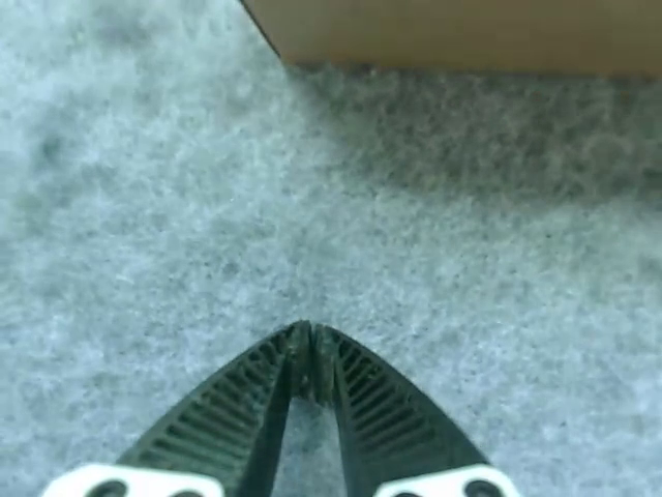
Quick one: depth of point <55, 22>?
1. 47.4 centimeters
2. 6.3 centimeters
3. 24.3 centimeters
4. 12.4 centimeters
4
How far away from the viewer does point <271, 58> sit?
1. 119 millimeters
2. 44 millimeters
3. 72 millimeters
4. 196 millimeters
1
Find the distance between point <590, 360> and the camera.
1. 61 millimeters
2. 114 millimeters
2
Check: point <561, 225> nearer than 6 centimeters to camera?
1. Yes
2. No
2
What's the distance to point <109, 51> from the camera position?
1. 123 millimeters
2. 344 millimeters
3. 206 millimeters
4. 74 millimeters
1
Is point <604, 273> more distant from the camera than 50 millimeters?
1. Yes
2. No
1
